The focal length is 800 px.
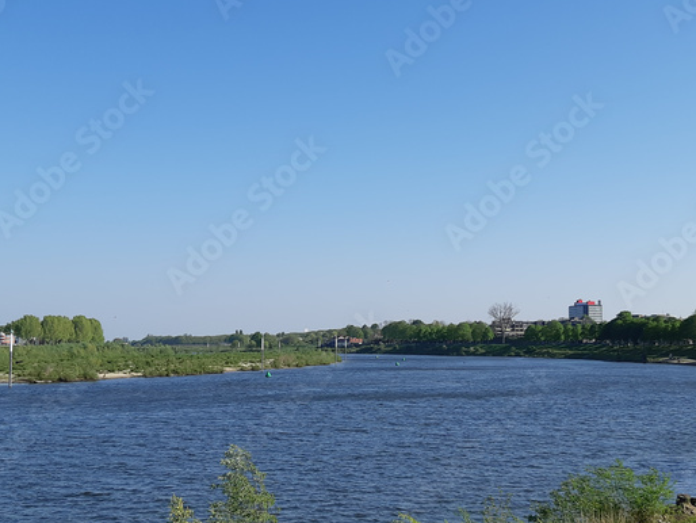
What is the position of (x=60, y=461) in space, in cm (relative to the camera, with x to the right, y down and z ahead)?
(-1429, 1000, 4034)

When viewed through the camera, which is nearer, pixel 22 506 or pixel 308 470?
pixel 22 506

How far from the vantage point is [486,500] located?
2746 cm

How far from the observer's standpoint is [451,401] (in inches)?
3019

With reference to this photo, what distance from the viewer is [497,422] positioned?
5632 cm

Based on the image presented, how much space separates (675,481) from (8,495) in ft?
84.3

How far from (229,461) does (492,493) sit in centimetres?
2006

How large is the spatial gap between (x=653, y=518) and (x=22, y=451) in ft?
115

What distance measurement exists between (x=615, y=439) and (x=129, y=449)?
27.2 m

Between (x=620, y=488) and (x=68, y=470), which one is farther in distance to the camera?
(x=68, y=470)

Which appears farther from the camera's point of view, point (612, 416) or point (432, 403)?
point (432, 403)

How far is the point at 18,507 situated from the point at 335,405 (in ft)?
151

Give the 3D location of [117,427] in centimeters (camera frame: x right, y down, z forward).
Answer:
(-1609, 1168, 5654)

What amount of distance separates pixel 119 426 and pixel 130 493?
2768 centimetres

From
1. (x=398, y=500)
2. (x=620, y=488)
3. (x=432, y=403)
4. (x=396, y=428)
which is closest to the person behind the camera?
(x=620, y=488)

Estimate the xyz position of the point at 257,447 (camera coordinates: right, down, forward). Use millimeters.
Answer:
(-4939, 10349, 44440)

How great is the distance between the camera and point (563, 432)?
48872 millimetres

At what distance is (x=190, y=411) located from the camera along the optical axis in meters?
70.0

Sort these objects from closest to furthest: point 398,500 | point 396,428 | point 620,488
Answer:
1. point 620,488
2. point 398,500
3. point 396,428

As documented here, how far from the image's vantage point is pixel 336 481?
107ft

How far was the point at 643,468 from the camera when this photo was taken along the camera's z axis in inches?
1355

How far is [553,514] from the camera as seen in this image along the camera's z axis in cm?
2202

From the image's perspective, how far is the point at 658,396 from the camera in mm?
77264
